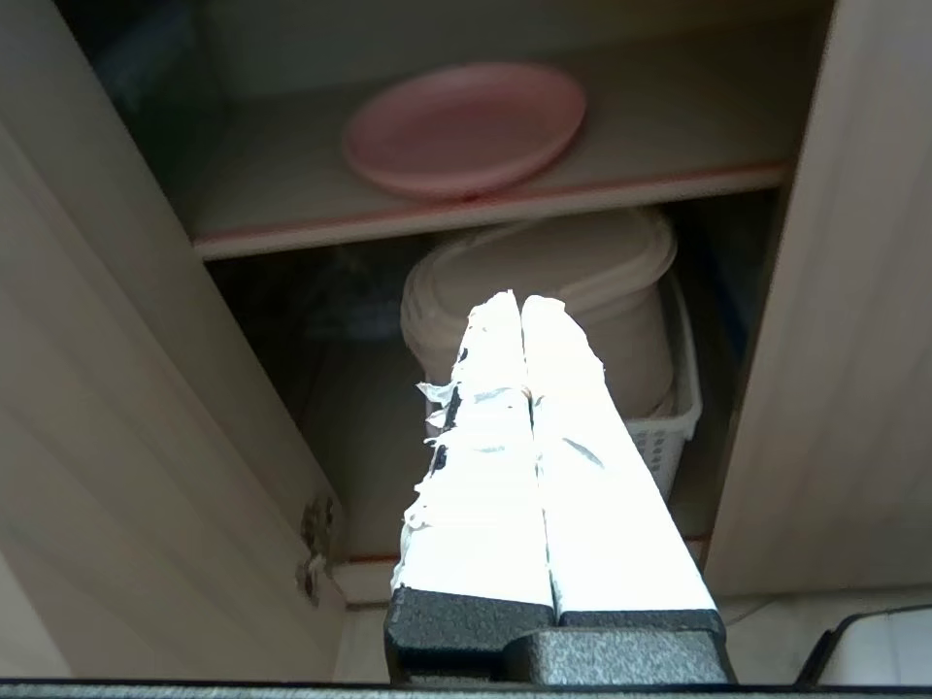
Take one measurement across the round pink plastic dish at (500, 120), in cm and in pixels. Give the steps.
Real size ≈ 19.3 cm
Edge pixels: (348, 162), (584, 98)
Size in the image = sqrt((584 - 348)^2 + (162 - 98)^2) = 245 px
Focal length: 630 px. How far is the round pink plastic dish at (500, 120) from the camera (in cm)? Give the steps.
Distance = focal length * real size / size in the image = 630 * 19.3 / 245 = 49.6 cm
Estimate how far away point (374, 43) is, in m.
0.638
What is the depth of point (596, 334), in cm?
55.0
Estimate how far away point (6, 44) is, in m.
0.320
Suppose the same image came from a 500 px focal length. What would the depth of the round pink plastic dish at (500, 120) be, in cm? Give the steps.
Distance = focal length * real size / size in the image = 500 * 19.3 / 245 = 39.4 cm
